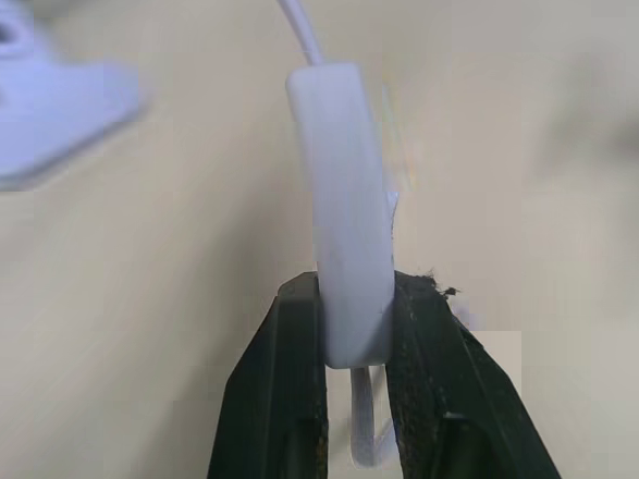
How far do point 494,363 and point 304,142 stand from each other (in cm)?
5.1

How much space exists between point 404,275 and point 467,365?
0.02 meters

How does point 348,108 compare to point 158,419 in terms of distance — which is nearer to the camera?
point 348,108

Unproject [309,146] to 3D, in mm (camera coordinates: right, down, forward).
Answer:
(-2, -17, 81)

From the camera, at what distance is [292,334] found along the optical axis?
69 millimetres

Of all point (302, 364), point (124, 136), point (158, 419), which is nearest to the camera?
point (302, 364)

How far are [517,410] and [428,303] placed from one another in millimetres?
21

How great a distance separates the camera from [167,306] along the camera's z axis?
149mm

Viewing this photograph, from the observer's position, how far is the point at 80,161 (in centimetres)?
16.6

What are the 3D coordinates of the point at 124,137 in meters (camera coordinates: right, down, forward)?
(-0.080, -0.042, 0.175)

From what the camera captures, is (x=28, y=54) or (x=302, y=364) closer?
(x=302, y=364)

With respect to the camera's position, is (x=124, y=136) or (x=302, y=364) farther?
(x=124, y=136)

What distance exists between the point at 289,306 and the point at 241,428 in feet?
0.07

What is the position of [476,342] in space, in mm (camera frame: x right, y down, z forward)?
(26, 17, 70)

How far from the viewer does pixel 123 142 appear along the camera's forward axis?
6.85 inches

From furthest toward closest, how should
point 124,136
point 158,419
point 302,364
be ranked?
1. point 124,136
2. point 158,419
3. point 302,364

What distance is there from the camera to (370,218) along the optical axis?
0.08m

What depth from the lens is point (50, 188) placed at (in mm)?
156

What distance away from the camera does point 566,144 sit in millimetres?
238

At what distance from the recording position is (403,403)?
7.3cm

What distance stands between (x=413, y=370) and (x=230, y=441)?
0.03 meters

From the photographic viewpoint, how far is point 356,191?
0.08 m
